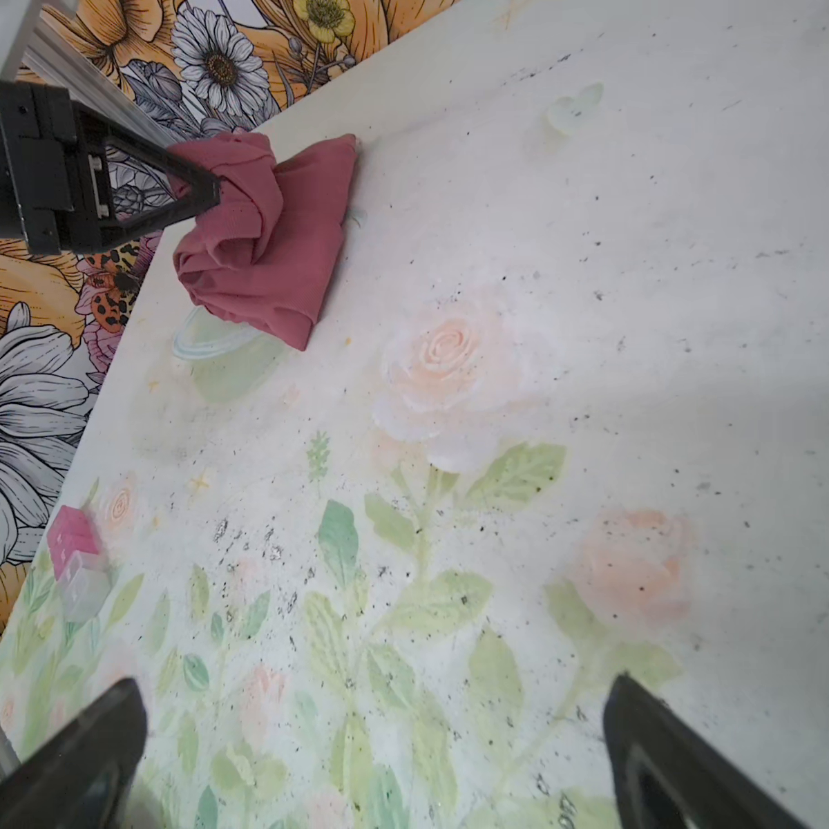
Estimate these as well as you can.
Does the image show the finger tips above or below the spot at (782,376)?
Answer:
below
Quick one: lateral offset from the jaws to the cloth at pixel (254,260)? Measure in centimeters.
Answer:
left by 9.0 centimeters
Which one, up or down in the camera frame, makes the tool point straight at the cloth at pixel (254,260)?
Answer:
up
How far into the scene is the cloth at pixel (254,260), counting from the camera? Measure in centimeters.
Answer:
37.0 centimeters
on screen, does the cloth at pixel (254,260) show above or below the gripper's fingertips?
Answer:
above
